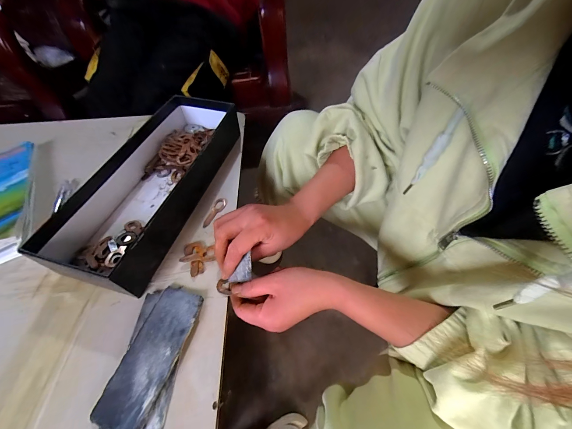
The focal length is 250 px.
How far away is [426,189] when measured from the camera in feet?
0.973

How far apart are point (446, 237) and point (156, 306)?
0.351 metres

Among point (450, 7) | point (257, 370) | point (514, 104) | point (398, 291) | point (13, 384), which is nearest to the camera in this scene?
point (514, 104)

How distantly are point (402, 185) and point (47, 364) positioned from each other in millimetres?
457

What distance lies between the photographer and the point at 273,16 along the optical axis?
764 millimetres

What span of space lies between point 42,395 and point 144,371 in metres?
0.100

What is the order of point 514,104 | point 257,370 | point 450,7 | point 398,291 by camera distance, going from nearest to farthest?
1. point 514,104
2. point 450,7
3. point 398,291
4. point 257,370

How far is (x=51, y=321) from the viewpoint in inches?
11.53

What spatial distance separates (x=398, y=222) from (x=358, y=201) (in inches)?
3.25

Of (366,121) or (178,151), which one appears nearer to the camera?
(366,121)

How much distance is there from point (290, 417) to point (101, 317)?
0.484 m

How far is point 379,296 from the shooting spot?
27.5 centimetres

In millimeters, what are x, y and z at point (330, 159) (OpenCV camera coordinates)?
(70, -88, 394)

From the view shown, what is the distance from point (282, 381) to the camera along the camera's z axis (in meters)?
0.619

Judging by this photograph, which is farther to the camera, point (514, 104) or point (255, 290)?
point (255, 290)

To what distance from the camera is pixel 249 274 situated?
29.7 centimetres

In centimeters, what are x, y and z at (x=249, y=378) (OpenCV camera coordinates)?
(-9.1, 40.7, 61.2)

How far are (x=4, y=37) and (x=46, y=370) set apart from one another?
99.9 cm

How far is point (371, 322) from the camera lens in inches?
10.37

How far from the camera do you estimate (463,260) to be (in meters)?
0.276

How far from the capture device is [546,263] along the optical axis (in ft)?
0.592

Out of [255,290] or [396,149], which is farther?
[396,149]

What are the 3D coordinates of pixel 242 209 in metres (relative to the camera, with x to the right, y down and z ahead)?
(-0.056, -0.007, 0.318)
